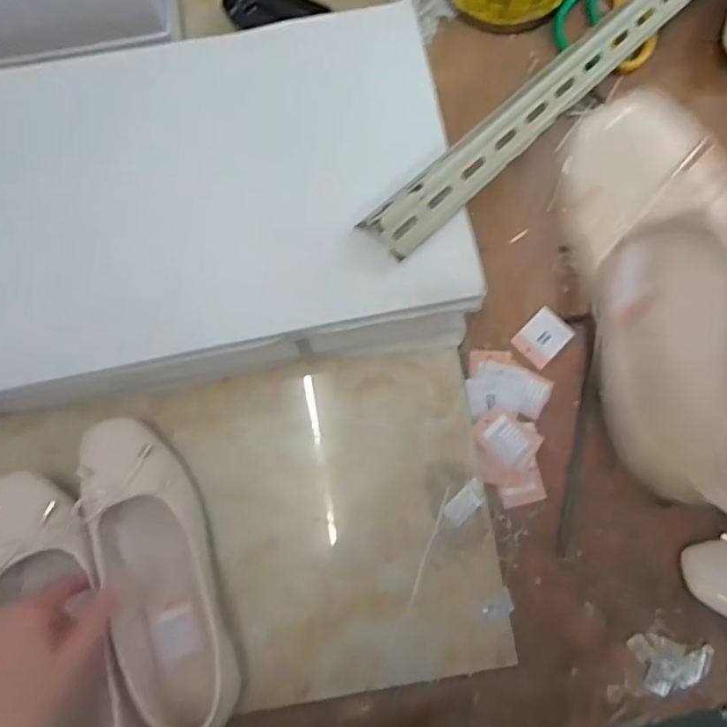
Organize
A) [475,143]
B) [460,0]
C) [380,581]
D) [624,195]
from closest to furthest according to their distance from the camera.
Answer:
[624,195] → [475,143] → [380,581] → [460,0]

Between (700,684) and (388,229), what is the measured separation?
0.443 meters

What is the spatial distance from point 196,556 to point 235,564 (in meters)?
0.039

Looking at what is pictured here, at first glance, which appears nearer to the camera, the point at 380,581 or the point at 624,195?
the point at 624,195

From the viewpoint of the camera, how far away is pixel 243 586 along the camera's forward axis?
47.4cm

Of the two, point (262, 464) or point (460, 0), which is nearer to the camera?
point (262, 464)

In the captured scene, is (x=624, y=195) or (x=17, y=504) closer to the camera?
(x=624, y=195)

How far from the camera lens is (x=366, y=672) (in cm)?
46.2

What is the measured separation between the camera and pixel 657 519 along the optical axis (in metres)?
0.480

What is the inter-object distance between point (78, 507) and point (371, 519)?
231mm

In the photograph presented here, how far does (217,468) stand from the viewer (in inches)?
19.56

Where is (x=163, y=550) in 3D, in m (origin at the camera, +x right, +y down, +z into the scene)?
(-0.164, 0.154, 0.476)

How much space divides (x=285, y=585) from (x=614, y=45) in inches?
20.78

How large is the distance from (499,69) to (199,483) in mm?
503

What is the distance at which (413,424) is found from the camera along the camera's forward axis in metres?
0.497

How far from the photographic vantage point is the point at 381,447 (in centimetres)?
49.7

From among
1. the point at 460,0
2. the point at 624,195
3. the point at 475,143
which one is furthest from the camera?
the point at 460,0

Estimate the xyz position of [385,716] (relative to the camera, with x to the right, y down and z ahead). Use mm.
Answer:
(18, 285, 462)

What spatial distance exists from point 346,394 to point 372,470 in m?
0.070

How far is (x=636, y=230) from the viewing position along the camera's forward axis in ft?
1.069

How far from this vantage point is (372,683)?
460mm

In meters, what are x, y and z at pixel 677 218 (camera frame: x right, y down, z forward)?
(0.178, -0.082, 0.316)

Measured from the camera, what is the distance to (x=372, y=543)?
480 mm
